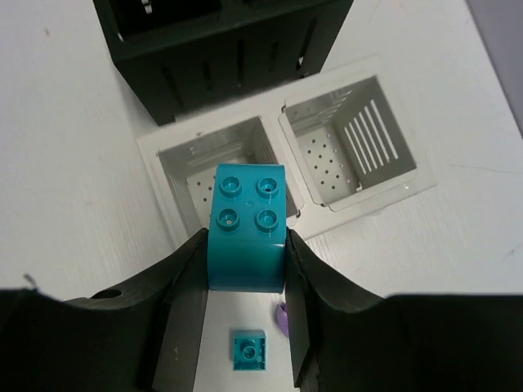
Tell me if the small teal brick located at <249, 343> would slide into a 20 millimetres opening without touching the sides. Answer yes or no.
No.

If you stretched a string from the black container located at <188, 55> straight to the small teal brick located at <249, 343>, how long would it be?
Around 264 millimetres.

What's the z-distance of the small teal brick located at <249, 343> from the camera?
I'd estimate 312 millimetres.

